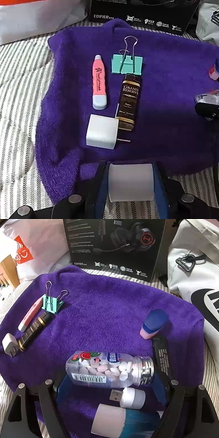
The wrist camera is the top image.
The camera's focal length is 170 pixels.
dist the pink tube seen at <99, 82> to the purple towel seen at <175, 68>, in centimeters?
Around 13.5 centimeters.
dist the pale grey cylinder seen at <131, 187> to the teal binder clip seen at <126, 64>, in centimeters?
Around 17.4 centimeters.
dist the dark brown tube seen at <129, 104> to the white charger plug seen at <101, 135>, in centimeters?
Around 5.9 centimeters.
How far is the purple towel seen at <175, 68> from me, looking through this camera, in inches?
It's 10.5 inches away.
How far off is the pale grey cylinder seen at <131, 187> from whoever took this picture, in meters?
It's about 0.101 meters away.
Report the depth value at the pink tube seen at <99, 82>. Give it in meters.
Around 0.203 meters.
